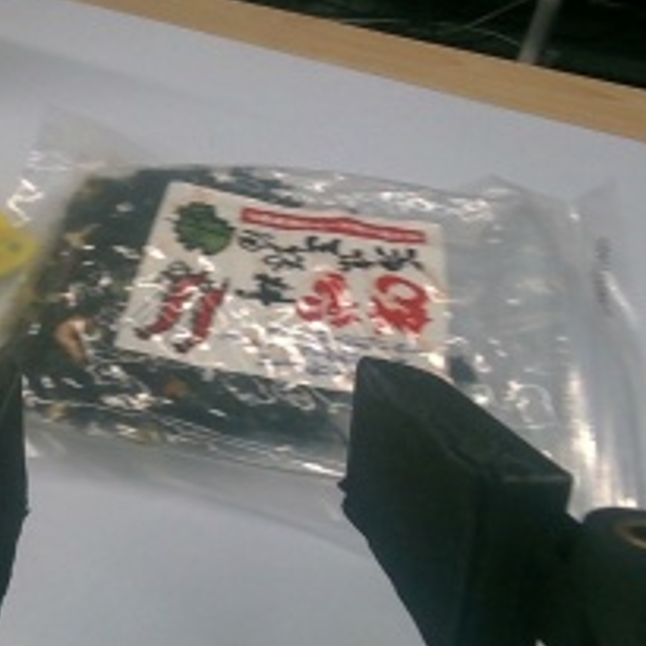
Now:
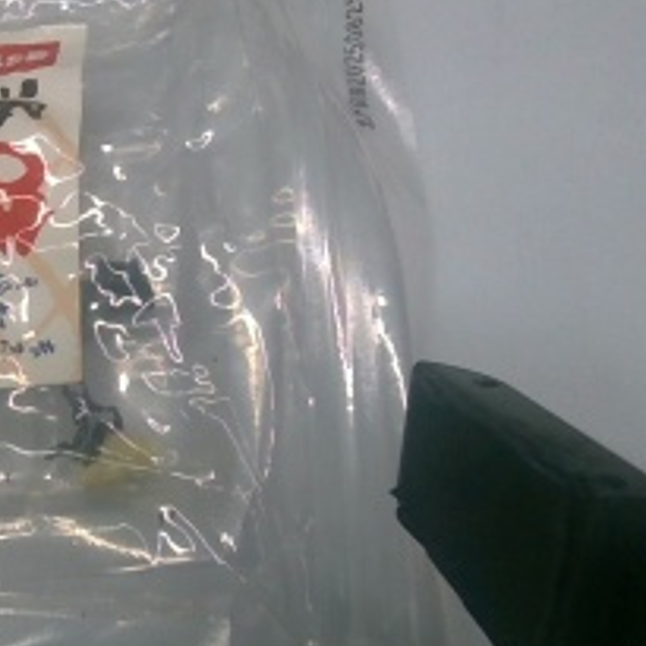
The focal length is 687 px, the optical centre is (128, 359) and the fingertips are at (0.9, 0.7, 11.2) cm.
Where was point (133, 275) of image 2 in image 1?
[471, 362]
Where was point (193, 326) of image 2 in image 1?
[507, 394]
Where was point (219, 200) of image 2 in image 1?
[523, 334]
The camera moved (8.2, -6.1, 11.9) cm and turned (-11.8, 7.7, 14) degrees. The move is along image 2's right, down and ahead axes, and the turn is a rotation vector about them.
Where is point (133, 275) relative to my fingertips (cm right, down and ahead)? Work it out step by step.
In image 1: (471, 362)
Lens distortion: small
With the camera's turn undone = (471, 362) rotated by (11.8, -7.7, -14) degrees = (346, 153)
Parallax in x = 346 - 133 = 213 px
Pixels from centre = 346 - 128 = 218 px
Depth = (focal length × move right - pixels from centre × move ahead) / parallax = (687 × 8.2 - 218 × 11.9) / 213 = (5633.4 - 2594.2) / 213 = 3039.2 / 213 = 14.3 cm
Right of the camera = (x - centre x) × depth / focal length = (133 - 128) × 14.3 / 687 = 0.1 cm
Down from the camera = (y - centre y) × depth / focal length = (275 - 359) × 14.3 / 687 = -1.7 cm
From the fingertips = (right, down, depth) - fingertips = (0.1, -1.7, 14.3) - (0.9, 0.7, 11.2) = (-0.8, -2.4, 3.1) cm
Is that point where the fingertips would close? no
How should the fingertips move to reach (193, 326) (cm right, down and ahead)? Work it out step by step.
In image 1: (507, 394)
Lens distortion: small
With the camera's turn undone = (507, 394) rotated by (11.8, -7.7, -14) degrees = (383, 176)
Parallax in x = 383 - 193 = 190 px
Pixels from centre = 383 - 128 = 255 px
Depth = (focal length × move right - pixels from centre × move ahead) / parallax = (687 × 8.2 - 255 × 11.9) / 190 = (5633.4 - 3034.5) / 190 = 2598.9 / 190 = 13.7 cm
Right of the camera = (x - centre x) × depth / focal length = (193 - 128) × 13.7 / 687 = 1.3 cm
Down from the camera = (y - centre y) × depth / focal length = (326 - 359) × 13.7 / 687 = -0.7 cm
From the fingertips = (right, down, depth) - fingertips = (1.3, -0.7, 13.7) - (0.9, 0.7, 11.2) = (0.4, -1.4, 2.5) cm
Is that point where the fingertips would close? no
